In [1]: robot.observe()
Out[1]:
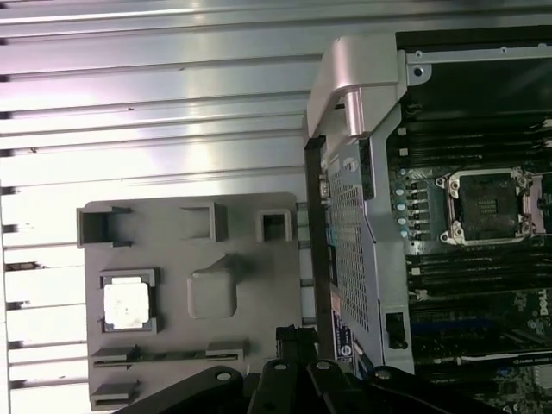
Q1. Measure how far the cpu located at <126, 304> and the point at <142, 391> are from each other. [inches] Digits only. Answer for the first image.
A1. 3.6

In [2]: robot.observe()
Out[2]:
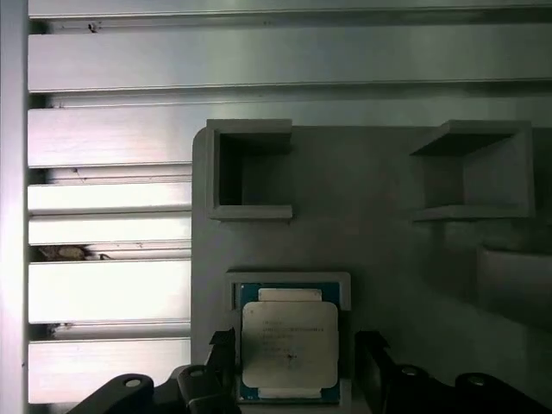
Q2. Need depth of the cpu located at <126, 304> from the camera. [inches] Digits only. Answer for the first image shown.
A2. 13.0

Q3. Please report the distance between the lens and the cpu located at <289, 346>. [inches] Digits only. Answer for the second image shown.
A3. 6.0

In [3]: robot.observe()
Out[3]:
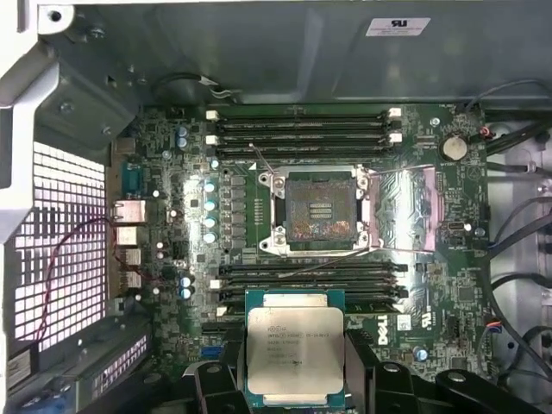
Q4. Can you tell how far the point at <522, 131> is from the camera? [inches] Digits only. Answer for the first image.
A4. 13.5

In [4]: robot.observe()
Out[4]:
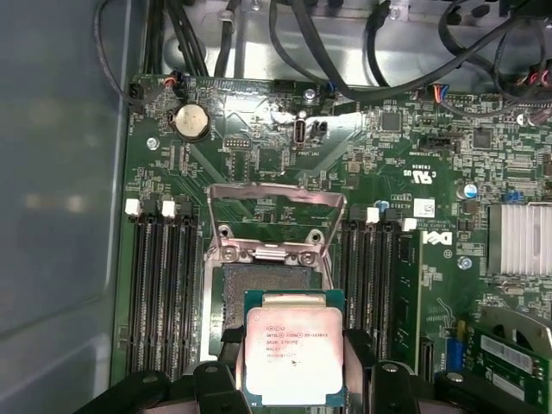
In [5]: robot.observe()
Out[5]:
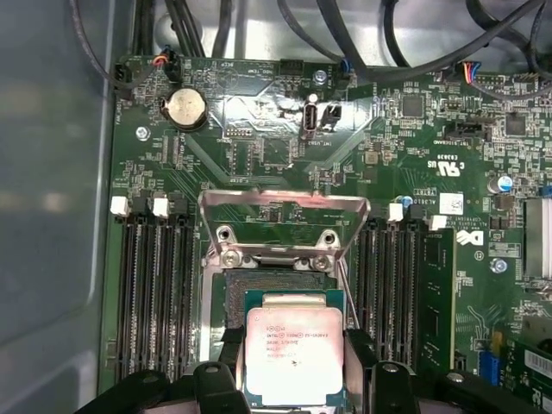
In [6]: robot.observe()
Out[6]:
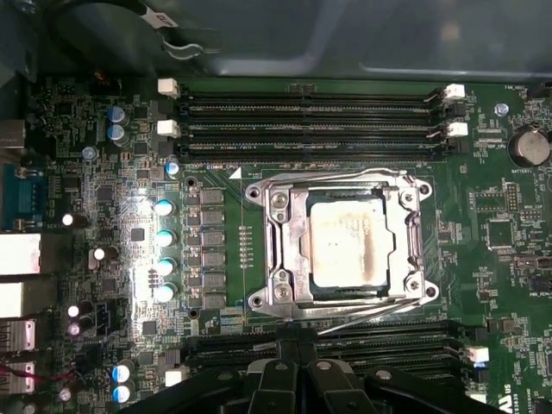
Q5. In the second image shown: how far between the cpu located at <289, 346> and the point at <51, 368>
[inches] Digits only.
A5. 4.8

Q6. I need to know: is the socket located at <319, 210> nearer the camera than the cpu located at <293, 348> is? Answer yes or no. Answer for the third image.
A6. No

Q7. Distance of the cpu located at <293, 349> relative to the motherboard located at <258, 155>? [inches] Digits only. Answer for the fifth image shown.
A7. 3.9

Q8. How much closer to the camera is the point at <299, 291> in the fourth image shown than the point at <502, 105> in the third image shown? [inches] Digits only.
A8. 5.7

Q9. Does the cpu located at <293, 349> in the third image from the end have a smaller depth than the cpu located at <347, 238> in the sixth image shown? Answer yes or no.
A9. Yes

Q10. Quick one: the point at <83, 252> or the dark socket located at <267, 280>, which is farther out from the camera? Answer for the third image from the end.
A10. dark socket located at <267, 280>

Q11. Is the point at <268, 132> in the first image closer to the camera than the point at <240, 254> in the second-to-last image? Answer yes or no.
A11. No

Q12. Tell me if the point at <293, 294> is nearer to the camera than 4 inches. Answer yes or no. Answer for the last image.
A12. No

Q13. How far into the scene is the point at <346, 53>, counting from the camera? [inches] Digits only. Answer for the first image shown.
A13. 7.6

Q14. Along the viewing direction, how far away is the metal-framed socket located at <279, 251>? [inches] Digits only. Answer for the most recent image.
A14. 6.9

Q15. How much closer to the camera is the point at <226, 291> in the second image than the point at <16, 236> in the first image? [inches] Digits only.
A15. 7.7

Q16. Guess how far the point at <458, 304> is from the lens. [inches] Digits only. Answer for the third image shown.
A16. 11.2

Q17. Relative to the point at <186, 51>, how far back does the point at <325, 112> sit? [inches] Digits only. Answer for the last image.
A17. 1.0

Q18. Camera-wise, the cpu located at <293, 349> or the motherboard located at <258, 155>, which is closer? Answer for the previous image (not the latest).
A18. cpu

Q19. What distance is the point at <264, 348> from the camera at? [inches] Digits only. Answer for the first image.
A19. 13.6

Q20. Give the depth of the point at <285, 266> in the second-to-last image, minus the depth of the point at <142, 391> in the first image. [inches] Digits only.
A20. -6.4

